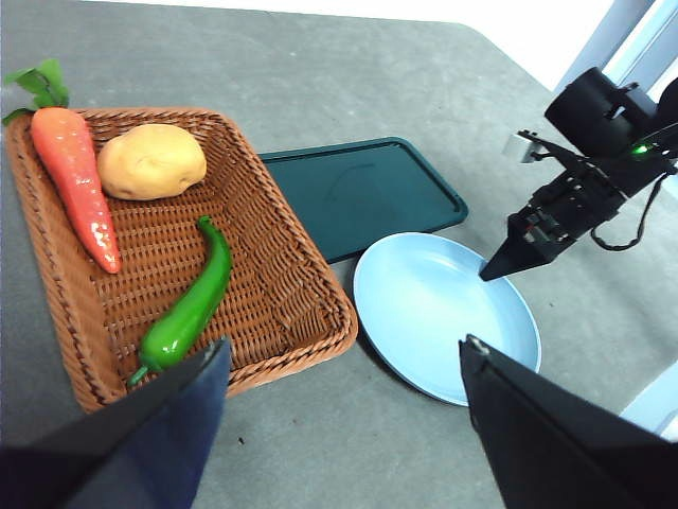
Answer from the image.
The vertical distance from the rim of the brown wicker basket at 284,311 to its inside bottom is 53 millimetres.
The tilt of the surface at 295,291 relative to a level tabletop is 65 deg.
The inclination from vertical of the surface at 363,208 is 90 deg.
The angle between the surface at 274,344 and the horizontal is 5 deg.
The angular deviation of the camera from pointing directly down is 45 deg.
